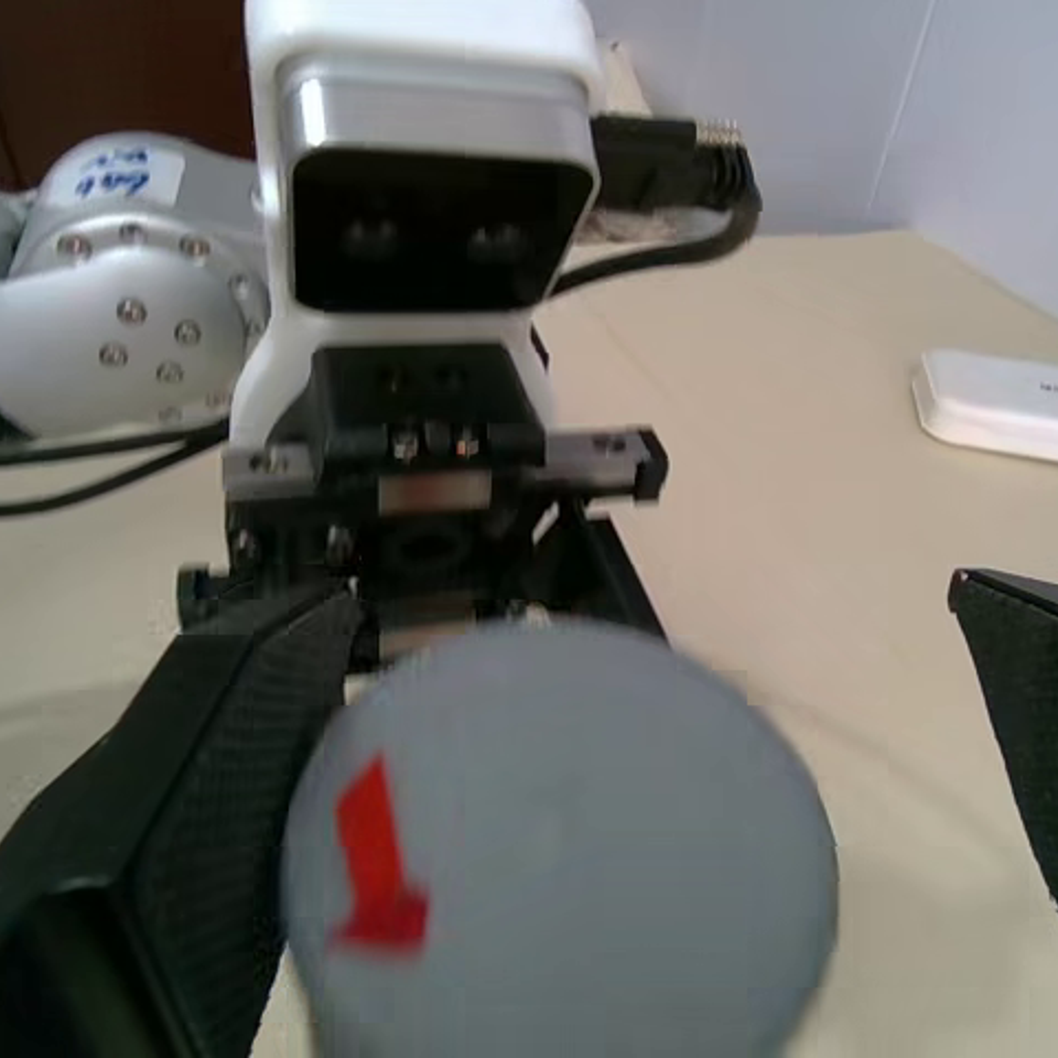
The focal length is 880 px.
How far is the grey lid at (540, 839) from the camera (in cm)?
7.4
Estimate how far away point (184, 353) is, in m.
0.192
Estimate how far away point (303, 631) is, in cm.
8.2
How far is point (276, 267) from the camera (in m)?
0.131
